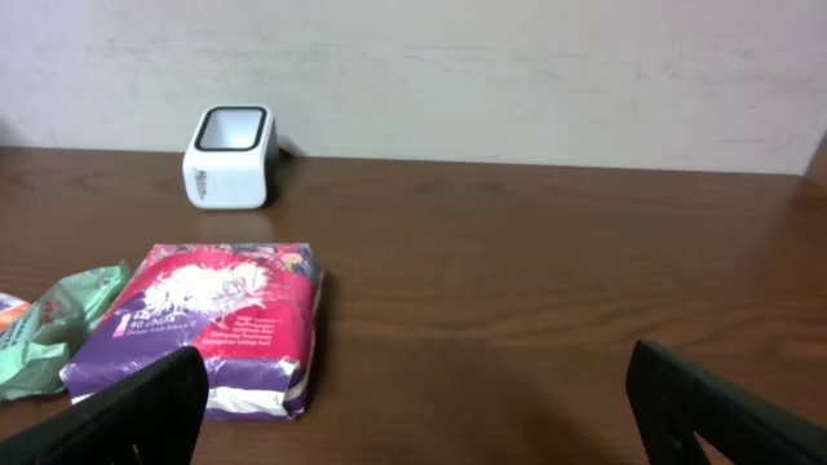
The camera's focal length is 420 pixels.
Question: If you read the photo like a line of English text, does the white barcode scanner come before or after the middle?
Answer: before

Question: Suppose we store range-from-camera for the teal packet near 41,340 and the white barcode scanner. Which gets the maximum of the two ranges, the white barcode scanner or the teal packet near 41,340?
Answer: the white barcode scanner

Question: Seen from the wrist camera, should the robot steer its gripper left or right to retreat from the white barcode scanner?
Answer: right

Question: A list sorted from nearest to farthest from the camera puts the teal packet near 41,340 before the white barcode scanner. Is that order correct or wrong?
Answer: correct

